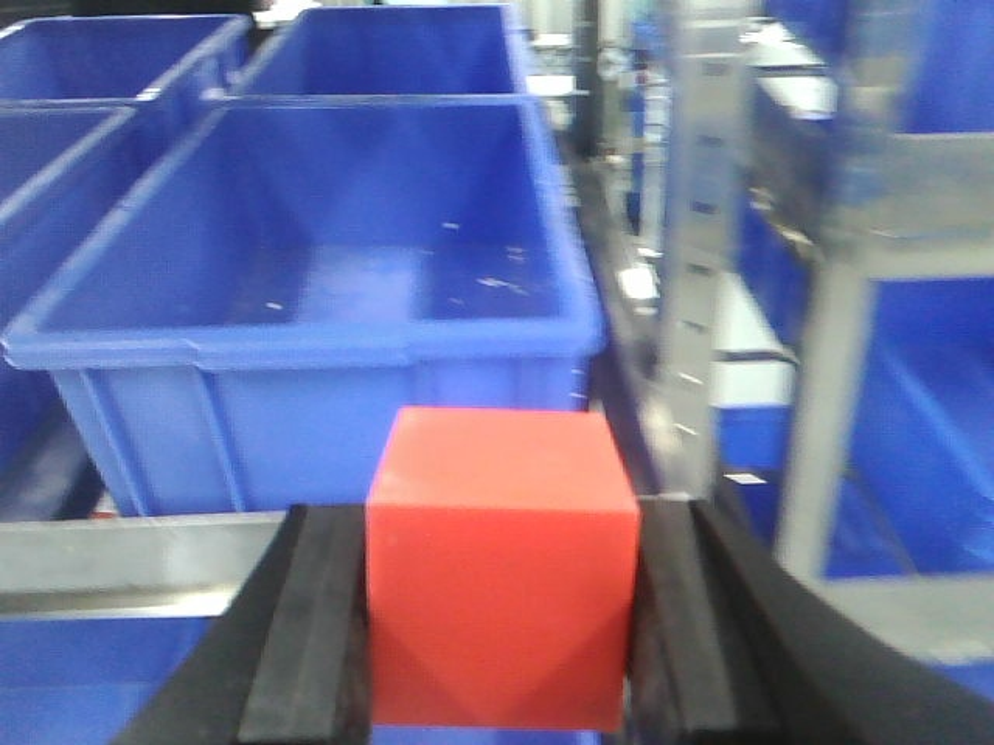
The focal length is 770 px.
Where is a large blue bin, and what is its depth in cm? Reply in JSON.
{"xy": [326, 395], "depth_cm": 49.1}
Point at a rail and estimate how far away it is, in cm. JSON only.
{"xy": [109, 551], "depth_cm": 58.1}
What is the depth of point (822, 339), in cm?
60.8
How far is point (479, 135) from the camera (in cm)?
83.3
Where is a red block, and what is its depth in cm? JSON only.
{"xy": [500, 567], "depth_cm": 9.6}
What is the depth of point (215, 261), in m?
0.79
